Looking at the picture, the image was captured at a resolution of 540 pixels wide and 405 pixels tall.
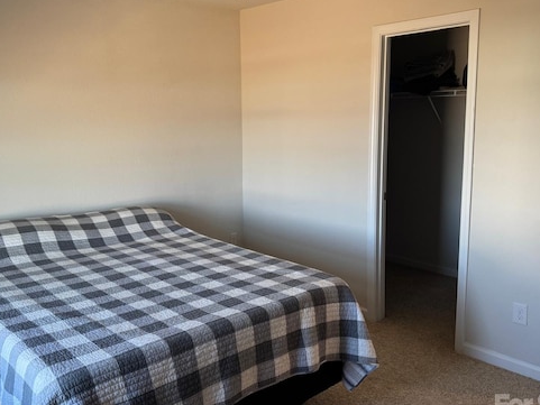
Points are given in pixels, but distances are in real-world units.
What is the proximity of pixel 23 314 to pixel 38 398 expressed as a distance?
21.8 inches

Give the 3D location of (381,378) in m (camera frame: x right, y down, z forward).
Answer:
(0.61, 0.96, 2.77)

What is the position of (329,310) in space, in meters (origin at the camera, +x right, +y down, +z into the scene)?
(0.27, 0.48, 2.26)

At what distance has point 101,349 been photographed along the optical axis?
1.70 m

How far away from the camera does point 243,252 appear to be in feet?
9.21

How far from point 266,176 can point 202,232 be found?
70 cm

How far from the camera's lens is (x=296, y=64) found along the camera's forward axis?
3.70 metres

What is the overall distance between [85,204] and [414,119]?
291 centimetres

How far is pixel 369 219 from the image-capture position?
3.38 m

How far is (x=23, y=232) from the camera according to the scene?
110 inches

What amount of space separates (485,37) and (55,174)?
2.70 meters

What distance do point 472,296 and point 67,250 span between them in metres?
2.38

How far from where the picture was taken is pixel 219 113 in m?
4.03

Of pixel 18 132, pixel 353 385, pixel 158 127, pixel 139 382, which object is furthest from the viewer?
pixel 158 127

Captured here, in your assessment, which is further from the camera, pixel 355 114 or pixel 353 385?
pixel 355 114

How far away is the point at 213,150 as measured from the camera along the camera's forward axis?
4043mm

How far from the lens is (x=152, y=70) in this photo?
11.7 feet

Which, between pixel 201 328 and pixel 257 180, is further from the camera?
pixel 257 180

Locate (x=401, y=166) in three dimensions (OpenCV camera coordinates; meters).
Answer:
(1.22, -0.34, 4.68)

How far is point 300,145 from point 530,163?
5.29 feet

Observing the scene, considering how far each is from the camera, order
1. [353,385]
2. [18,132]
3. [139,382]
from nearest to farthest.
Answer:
[139,382] → [353,385] → [18,132]

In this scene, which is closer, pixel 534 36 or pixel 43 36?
pixel 534 36

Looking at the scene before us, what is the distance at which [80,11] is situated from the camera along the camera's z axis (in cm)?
315
